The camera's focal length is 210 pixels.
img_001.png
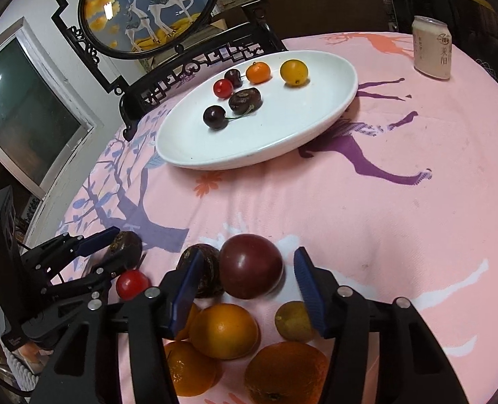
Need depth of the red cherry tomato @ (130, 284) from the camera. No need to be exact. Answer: 14 centimeters
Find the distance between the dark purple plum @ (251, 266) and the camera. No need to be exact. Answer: 11 centimeters
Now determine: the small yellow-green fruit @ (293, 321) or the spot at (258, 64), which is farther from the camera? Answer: The spot at (258, 64)
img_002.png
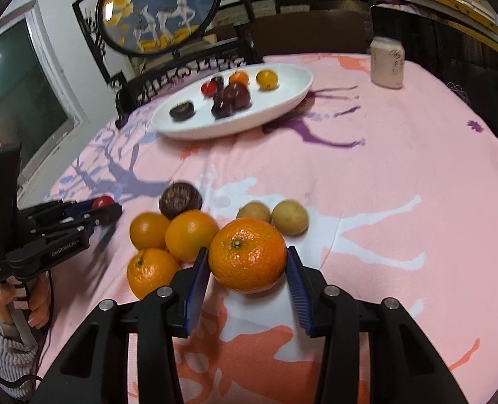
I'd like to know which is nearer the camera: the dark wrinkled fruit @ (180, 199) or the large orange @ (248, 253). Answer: The large orange
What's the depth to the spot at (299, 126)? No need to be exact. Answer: 23 centimeters
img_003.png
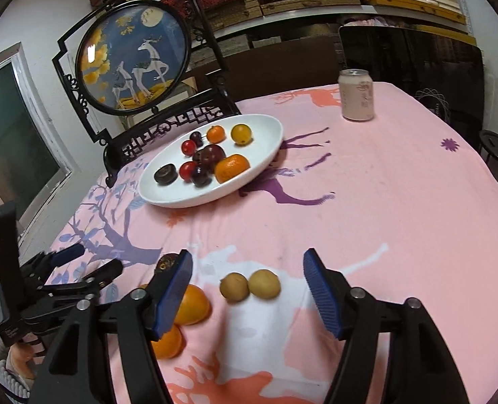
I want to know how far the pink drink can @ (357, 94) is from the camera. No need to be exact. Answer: 28 centimeters
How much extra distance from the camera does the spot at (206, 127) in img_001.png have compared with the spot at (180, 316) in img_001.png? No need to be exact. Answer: 18 centimeters
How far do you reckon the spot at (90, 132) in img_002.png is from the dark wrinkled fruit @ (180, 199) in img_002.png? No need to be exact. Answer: 134 centimeters
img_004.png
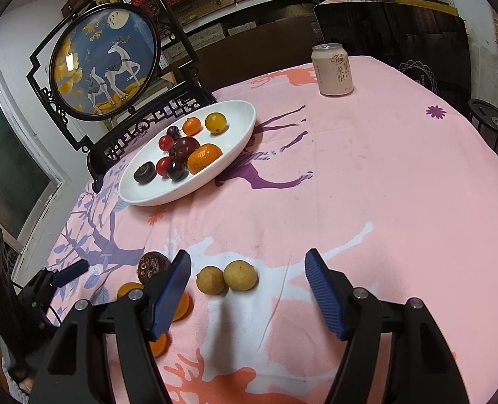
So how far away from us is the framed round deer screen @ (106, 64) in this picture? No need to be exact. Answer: 31 centimeters
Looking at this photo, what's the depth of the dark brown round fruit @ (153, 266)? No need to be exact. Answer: 18 centimeters
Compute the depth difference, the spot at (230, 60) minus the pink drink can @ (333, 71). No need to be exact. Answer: 66 centimeters
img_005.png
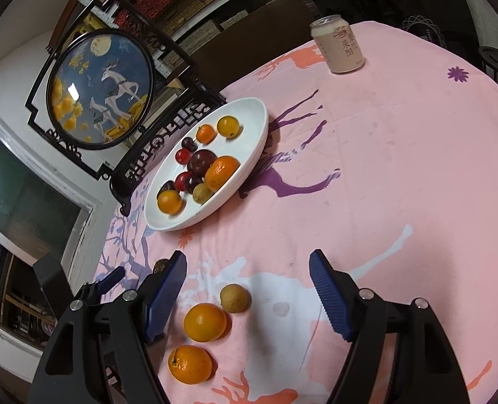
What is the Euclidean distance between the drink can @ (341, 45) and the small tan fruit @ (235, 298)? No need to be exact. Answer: 34 centimeters
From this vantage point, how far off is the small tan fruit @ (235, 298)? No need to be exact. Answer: 16 centimeters
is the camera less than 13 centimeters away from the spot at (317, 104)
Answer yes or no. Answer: No
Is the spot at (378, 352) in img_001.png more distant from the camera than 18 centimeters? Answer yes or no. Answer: No
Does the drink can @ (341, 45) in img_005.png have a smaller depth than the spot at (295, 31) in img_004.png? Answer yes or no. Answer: Yes
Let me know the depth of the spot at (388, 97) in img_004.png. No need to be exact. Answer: 25 centimeters
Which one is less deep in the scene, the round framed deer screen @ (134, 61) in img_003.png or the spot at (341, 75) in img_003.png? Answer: The spot at (341, 75) in img_003.png
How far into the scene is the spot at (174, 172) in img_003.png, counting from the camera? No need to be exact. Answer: 33 centimeters
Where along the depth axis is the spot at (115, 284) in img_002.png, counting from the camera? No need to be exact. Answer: 15 centimeters
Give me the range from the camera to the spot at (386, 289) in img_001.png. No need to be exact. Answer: 9 centimeters
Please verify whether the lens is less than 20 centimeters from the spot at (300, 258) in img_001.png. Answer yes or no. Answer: Yes
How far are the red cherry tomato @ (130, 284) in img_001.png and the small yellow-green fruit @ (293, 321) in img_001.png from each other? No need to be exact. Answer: 13 centimeters
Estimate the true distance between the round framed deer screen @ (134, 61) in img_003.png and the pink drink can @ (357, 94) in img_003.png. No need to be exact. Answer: 48 centimeters
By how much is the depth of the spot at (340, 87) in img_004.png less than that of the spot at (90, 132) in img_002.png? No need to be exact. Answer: 70 centimeters
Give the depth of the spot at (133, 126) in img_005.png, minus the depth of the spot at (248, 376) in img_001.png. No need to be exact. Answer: 35 centimeters
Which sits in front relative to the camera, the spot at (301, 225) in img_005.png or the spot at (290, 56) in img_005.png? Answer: The spot at (301, 225) in img_005.png
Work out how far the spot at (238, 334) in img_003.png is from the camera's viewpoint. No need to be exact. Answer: 14 centimeters
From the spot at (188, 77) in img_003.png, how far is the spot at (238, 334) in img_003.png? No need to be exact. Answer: 132 centimeters
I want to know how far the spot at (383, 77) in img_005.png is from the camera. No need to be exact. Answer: 20 centimeters
